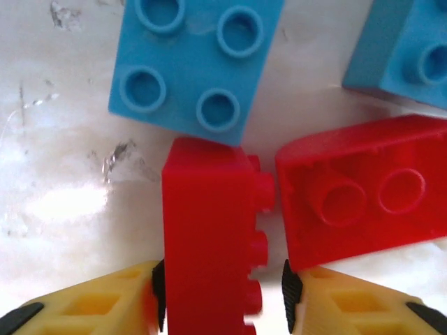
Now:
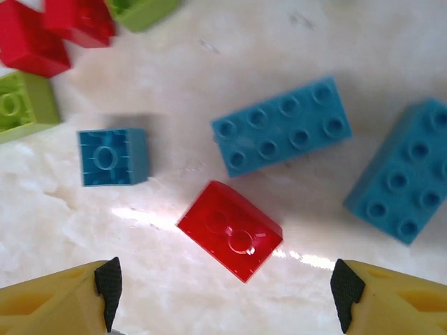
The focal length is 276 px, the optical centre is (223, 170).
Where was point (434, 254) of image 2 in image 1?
out of view
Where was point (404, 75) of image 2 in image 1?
out of view
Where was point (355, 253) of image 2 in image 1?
hidden
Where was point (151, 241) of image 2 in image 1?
[25, 259]
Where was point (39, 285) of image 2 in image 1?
on the gripper
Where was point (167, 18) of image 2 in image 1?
out of view
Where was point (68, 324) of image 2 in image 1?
on the gripper
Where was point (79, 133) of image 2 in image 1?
out of view
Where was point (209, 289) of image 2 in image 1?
hidden
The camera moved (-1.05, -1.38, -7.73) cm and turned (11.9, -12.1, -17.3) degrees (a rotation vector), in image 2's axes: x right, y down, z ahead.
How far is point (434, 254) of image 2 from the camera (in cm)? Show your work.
Same point in image 1: out of view, so can't triangulate
Depth ≈ 14.5 cm
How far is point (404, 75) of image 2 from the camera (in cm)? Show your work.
Same point in image 1: out of view, so can't triangulate
Depth ≈ 14.0 cm
